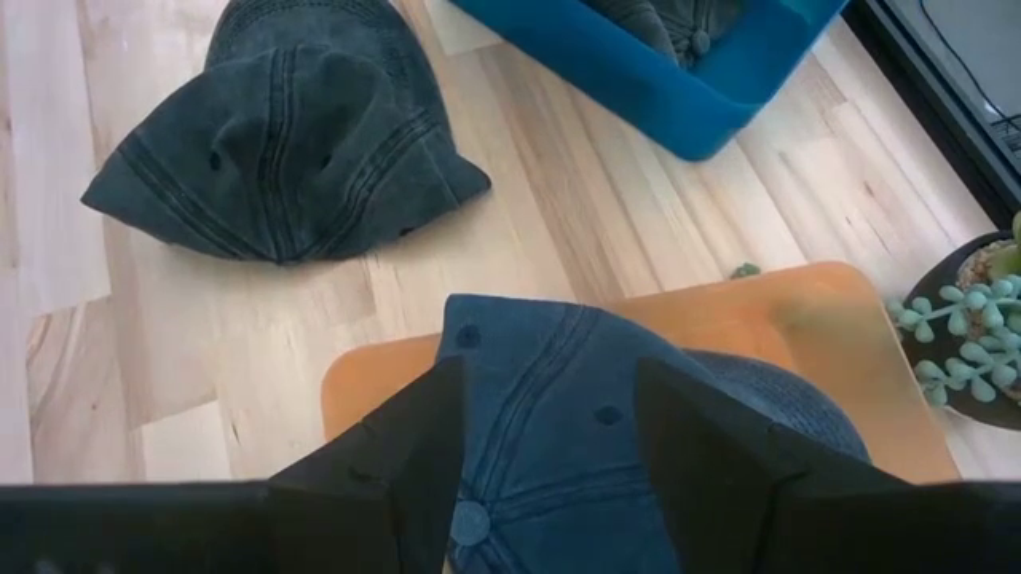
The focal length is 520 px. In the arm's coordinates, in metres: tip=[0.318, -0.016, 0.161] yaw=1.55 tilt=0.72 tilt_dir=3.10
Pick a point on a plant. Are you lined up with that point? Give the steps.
Plant: at (980, 311)
Where the gripper would land if lowered vertically: (532, 429)
Error right in the picture: about 0.205 m
Error up in the picture: about 0.052 m
Picture right, in the arm's axes = (cos(yaw), sin(yaw)) = (cos(1.55), sin(1.55)) = (0.021, 1.000)
Picture up, in the arm's axes = (-sin(yaw), cos(yaw)) = (-1.000, 0.021)
Move = error right * picture right + error up * picture up = 0.205 * (0.021, 1.000) + 0.052 * (-1.000, 0.021) = (-0.048, 0.206) m
Goal = tip + move = (0.318, -0.016) + (-0.048, 0.206) = (0.270, 0.190) m
Length of the move = sqrt((-0.048)^2 + 0.206^2) = 0.212 m
Lined up (within 0.02 m)? 0.212 >= 0.02, so no
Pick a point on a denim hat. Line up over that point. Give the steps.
Denim hat: at (568, 459)
Where the gripper would land if lowered vertically: (532, 429)
Error right in the picture: about 0.014 m
Error up in the picture: about -0.012 m
Picture right, in the arm's axes = (cos(yaw), sin(yaw)) = (cos(1.55), sin(1.55)) = (0.021, 1.000)
Picture up, in the arm's axes = (-sin(yaw), cos(yaw)) = (-1.000, 0.021)
Move = error right * picture right + error up * picture up = 0.014 * (0.021, 1.000) + (-0.012) * (-1.000, 0.021) = (0.012, 0.014) m
Goal = tip + move = (0.318, -0.016) + (0.012, 0.014) = (0.330, -0.002) m
Length of the move = sqrt(0.012^2 + 0.014^2) = 0.018 m
Lined up to begin with (within 0.02 m)? 0.018 < 0.02, so yes
